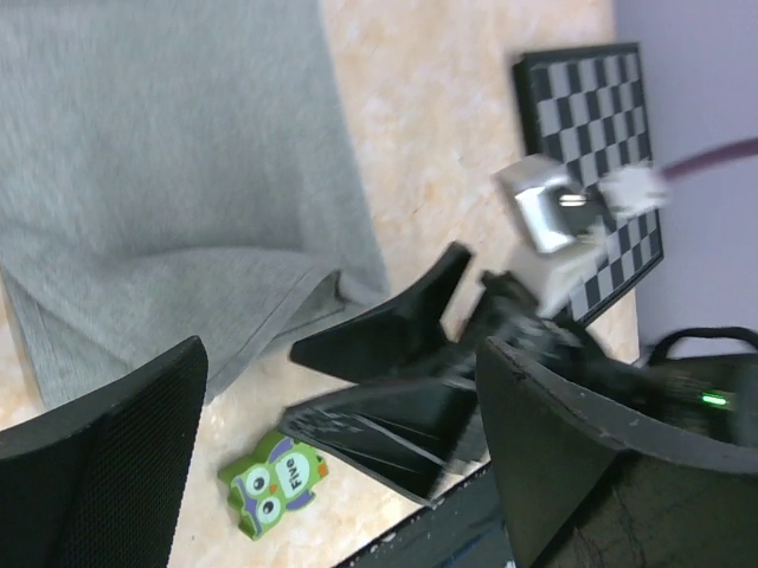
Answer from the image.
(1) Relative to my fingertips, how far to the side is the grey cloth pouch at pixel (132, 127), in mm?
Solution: Left 122 millimeters.
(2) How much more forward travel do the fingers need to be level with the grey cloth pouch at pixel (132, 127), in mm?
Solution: 179 millimeters.
